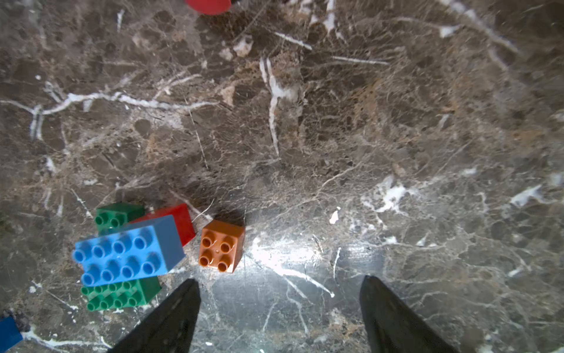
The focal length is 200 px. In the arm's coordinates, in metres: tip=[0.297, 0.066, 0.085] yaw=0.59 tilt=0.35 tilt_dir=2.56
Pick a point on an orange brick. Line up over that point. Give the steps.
Orange brick: pixel (221, 246)
Going straight down, the gripper lands at: (295, 224)
Error right in the picture ≈ -0.057 m
Error up in the picture ≈ -0.012 m
Picture right, in the arm's axes = (cos(yaw), sin(yaw)) = (cos(0.59), sin(0.59)) = (0.831, 0.556)
Picture up, in the arm's axes = (-sin(yaw), cos(yaw)) = (-0.556, 0.831)
Move = error right × picture right + error up × picture up = -0.057 × (0.831, 0.556) + (-0.012) × (-0.556, 0.831) = (-0.041, -0.042) m
Target = tip + move = (0.297, 0.066) + (-0.041, -0.042) = (0.256, 0.024) m
Distance to move = √((-0.041)² + (-0.042)²) = 0.059 m
Lined up already (within 0.02 m)? 0.059 ≥ 0.02, so no
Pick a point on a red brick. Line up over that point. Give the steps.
Red brick: pixel (182, 220)
Going straight down, the gripper lands at: (295, 224)
Error right in the picture ≈ -0.100 m
Error up in the picture ≈ 0.001 m
Picture right, in the arm's axes = (cos(yaw), sin(yaw)) = (cos(0.59), sin(0.59)) = (0.831, 0.556)
Picture up, in the arm's axes = (-sin(yaw), cos(yaw)) = (-0.556, 0.831)
Move = error right × picture right + error up × picture up = -0.100 × (0.831, 0.556) + 0.001 × (-0.556, 0.831) = (-0.084, -0.055) m
Target = tip + move = (0.297, 0.066) + (-0.084, -0.055) = (0.213, 0.011) m
Distance to move = √((-0.084)² + (-0.055)²) = 0.100 m
Lined up already (within 0.02 m)? 0.100 ≥ 0.02, so no
